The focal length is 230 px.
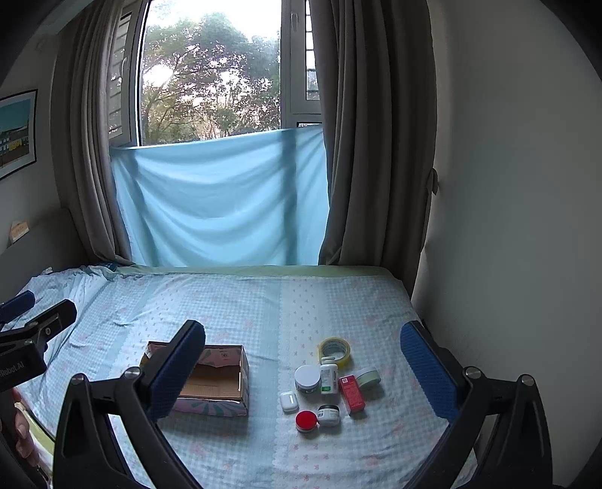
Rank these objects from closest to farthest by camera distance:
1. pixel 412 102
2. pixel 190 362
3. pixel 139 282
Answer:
pixel 190 362, pixel 412 102, pixel 139 282

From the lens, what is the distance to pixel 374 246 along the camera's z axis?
3.425 ft

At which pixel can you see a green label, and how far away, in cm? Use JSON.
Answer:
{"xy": [326, 389], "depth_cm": 52.0}

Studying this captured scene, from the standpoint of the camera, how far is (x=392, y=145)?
0.82m

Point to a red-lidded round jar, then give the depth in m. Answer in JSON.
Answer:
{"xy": [306, 419], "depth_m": 0.447}

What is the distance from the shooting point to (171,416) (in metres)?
0.44

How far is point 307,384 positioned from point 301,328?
239mm

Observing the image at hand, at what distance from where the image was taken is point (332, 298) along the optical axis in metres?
0.87

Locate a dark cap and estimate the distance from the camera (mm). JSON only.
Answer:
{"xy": [328, 413], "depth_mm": 451}

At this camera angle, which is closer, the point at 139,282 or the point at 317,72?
the point at 317,72

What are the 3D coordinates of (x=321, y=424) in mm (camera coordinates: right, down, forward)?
(48, 404, 446)

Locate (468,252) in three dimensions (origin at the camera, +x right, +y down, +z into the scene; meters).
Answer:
(0.593, -0.016, 0.661)

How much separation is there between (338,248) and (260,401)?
28.96 inches

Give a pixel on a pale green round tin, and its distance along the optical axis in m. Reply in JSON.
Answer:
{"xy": [367, 376], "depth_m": 0.523}

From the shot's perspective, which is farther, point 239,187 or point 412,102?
point 239,187

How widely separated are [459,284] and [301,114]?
1.00 m

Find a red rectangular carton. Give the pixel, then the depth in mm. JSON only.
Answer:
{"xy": [351, 394], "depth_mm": 500}

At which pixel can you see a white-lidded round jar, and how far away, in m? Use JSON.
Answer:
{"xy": [306, 378], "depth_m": 0.539}

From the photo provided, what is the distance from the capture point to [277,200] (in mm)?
1129

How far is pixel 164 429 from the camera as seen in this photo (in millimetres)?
399

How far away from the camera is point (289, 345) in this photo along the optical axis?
686mm

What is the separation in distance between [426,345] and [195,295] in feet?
3.08

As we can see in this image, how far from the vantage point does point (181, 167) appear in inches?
40.19
